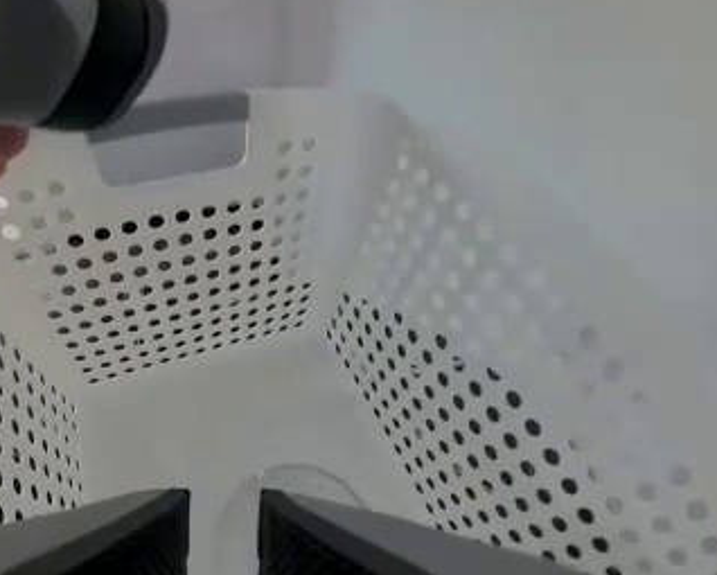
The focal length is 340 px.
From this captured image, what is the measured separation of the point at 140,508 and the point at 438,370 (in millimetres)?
180

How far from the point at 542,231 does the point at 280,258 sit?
0.501ft

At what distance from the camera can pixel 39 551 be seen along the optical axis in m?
0.04

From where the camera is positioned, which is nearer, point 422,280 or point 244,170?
point 244,170

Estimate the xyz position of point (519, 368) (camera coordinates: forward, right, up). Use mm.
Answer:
(173, 82, -38)

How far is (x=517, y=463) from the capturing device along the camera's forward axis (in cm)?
17.6

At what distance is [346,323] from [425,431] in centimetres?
10.4

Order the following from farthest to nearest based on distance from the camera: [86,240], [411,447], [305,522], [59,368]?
[411,447]
[59,368]
[86,240]
[305,522]

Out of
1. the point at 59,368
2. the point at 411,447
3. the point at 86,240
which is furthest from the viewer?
the point at 411,447

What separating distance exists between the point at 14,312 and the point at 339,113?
8.73 inches

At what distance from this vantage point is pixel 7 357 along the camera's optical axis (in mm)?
119

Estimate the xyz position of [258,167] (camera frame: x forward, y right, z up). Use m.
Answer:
(0.180, -0.052, 0.067)

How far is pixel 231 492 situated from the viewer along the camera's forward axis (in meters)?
0.21

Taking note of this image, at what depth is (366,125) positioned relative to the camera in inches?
7.93

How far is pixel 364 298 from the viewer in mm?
263

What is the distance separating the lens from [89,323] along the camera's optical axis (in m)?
0.17

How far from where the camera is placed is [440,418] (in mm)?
218

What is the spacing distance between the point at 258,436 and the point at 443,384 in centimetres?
14.1

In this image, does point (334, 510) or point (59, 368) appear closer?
point (334, 510)

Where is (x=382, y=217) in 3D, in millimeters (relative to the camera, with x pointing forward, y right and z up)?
(228, 16, 45)

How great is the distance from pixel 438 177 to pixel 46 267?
21.8 cm

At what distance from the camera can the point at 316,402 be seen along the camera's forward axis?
0.27m
